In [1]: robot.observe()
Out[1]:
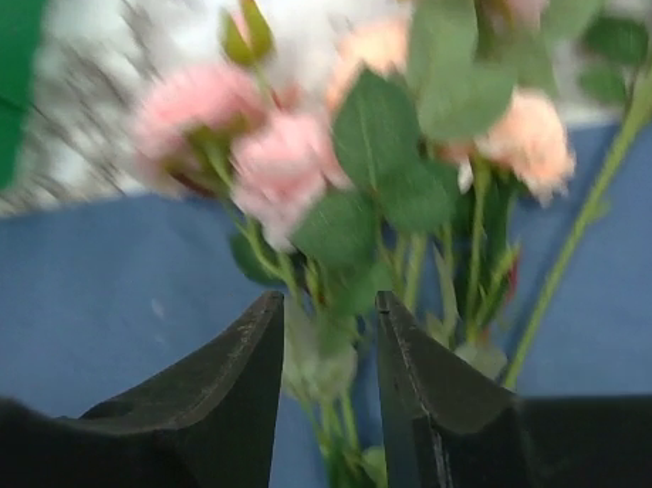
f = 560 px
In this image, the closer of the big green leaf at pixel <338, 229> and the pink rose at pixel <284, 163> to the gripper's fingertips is the big green leaf.
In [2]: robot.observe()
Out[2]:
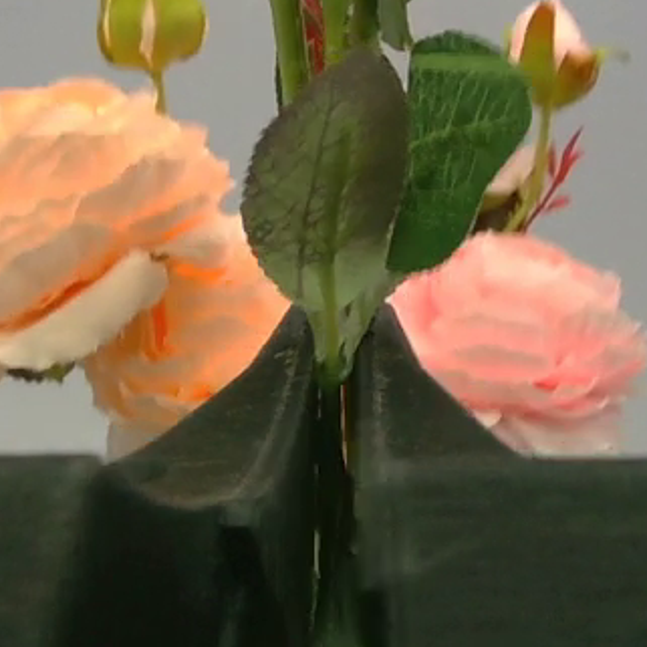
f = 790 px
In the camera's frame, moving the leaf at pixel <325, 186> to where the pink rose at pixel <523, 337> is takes 4.1 cm right, 3.2 cm down and 10.0 cm forward.
